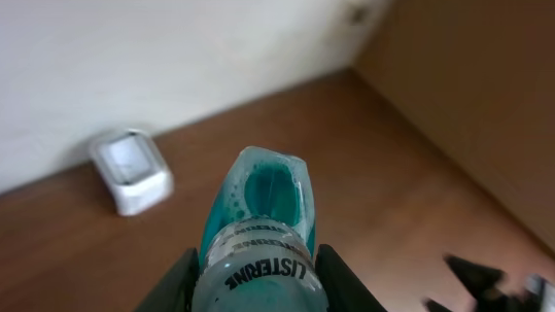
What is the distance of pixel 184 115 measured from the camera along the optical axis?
72.0cm

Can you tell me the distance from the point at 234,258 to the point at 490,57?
3.128 ft

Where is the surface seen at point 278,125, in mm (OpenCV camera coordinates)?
(2, -78, 841)

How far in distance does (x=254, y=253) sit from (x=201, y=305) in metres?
0.016

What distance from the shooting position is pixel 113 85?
0.515 m

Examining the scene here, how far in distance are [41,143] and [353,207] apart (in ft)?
2.025

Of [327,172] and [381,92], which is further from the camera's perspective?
[381,92]

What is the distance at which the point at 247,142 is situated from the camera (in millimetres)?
770

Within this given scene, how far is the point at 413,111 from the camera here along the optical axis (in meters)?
1.025

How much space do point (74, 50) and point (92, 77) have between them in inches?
2.22

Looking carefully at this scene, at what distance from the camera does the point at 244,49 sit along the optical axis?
2.220 ft

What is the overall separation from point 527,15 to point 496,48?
0.086 meters

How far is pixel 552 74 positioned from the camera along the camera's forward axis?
758 mm

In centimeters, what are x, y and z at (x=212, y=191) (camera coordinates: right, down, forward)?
(-13.0, 6.9, 66.3)

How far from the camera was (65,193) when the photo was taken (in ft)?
1.825

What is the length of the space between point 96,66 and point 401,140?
2.655 ft

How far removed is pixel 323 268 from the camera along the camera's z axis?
3.25 inches

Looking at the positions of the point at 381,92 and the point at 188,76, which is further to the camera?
the point at 381,92

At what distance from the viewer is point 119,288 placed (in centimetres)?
50.4

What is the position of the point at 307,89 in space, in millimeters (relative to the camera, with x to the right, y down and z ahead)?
(86, -195, 973)

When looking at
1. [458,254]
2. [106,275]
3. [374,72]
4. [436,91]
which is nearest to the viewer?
[106,275]

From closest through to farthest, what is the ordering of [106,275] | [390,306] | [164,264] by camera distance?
[106,275], [164,264], [390,306]
